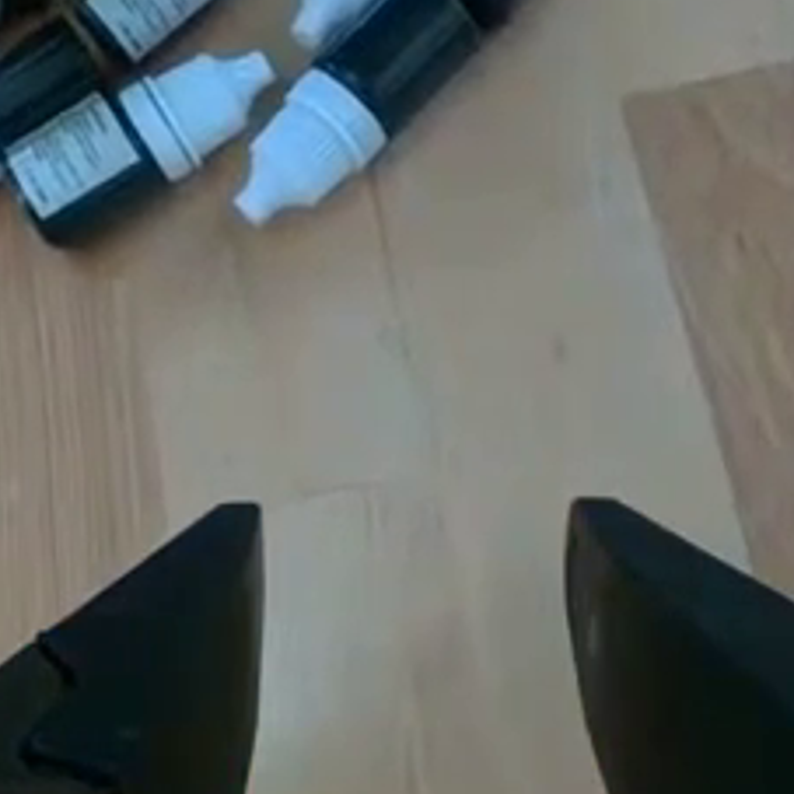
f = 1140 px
What's the range from the camera to the white cap located at (x=323, y=138) in cm? No need to be exact. Spell it out. Eighteen centimetres
Does a 3 centimetres opening suffice to grasp the white cap located at (x=323, y=138) across its width? Return a boolean. True
